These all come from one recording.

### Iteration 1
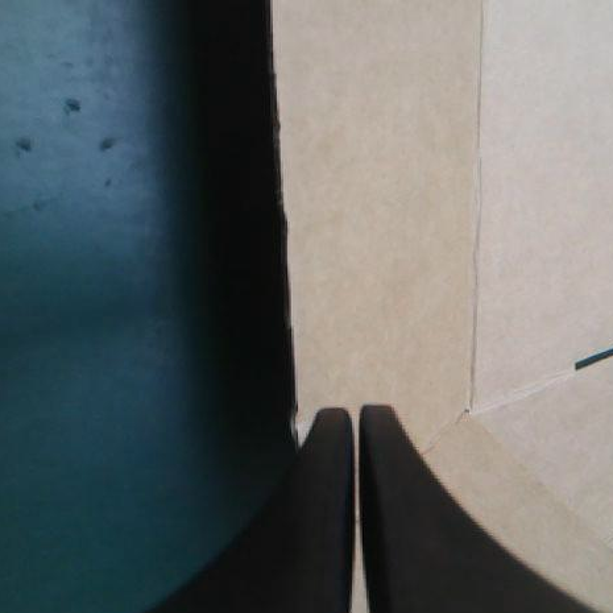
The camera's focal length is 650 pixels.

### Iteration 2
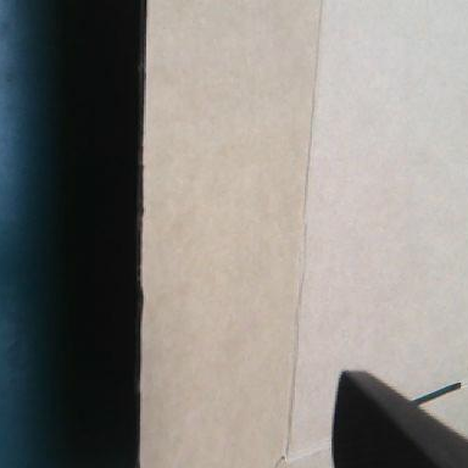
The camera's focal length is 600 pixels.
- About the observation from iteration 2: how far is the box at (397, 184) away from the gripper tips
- 16.8 cm
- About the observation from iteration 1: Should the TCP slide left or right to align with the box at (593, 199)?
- right
